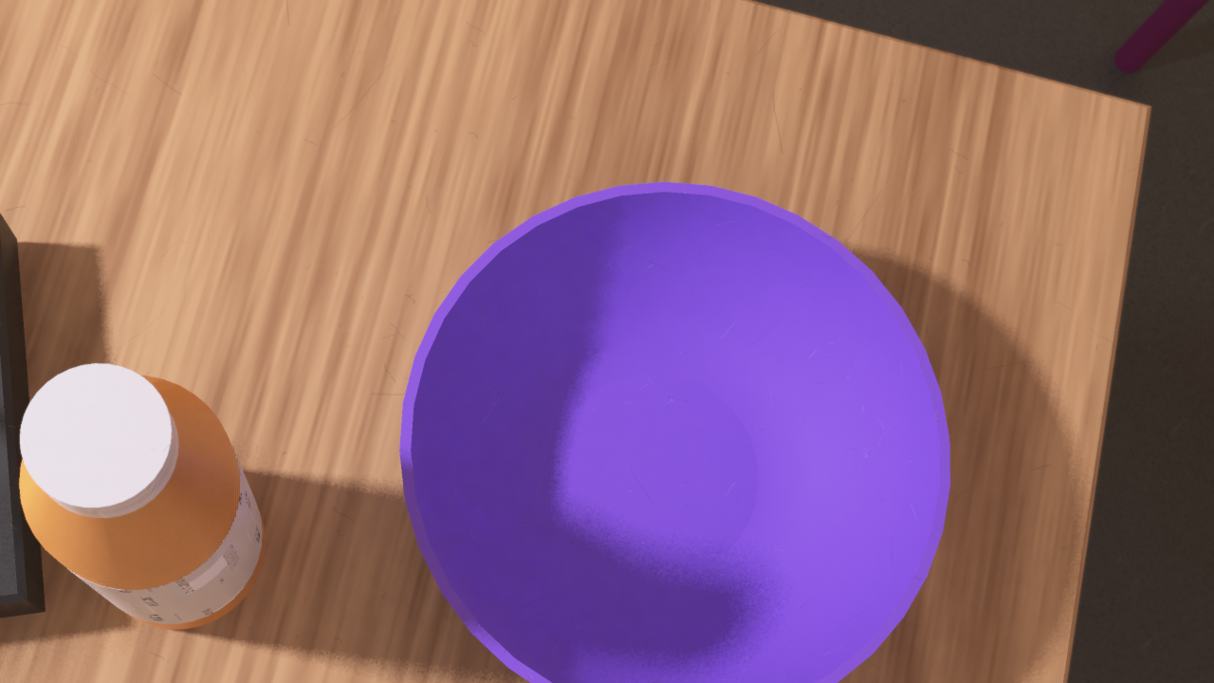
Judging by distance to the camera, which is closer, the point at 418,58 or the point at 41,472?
the point at 41,472

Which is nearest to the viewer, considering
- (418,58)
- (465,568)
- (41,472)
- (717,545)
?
(41,472)

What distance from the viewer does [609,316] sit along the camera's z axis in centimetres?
51.9

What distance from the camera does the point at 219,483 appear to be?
0.392 m

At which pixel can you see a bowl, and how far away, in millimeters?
(674, 445), 518 millimeters

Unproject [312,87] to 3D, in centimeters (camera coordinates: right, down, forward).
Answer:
(-9.1, -7.9, 53.8)

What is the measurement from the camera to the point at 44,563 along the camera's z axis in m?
0.491

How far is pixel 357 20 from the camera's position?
21.48 inches

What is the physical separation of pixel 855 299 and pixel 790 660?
0.104 meters

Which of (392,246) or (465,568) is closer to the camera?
(465,568)

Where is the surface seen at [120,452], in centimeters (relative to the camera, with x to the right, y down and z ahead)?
(-9.9, 2.2, 35.3)

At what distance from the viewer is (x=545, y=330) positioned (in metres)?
0.512

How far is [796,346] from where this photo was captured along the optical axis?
518 mm

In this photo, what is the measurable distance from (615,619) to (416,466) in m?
0.077

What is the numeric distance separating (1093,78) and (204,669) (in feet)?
4.256

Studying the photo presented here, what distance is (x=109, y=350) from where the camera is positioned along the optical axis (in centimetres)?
50.9

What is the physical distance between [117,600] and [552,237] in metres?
0.154

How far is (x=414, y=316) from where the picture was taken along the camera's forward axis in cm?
52.3
